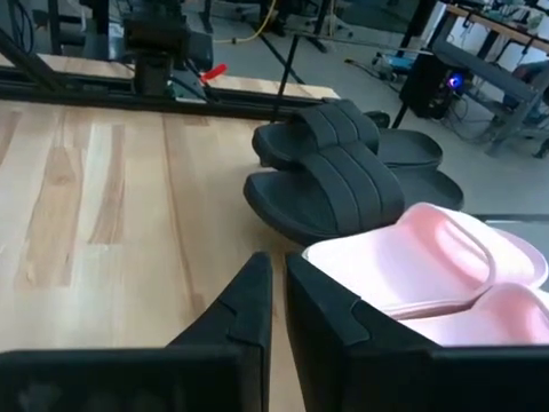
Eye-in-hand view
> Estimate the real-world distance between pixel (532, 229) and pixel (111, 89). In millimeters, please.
about 2544mm
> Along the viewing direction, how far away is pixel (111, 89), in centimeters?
about 55.1cm
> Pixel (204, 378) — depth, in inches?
about 1.3in
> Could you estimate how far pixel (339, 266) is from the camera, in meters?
about 0.313m
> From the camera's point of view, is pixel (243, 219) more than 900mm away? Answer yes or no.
no
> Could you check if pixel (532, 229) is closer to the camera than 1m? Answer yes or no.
no
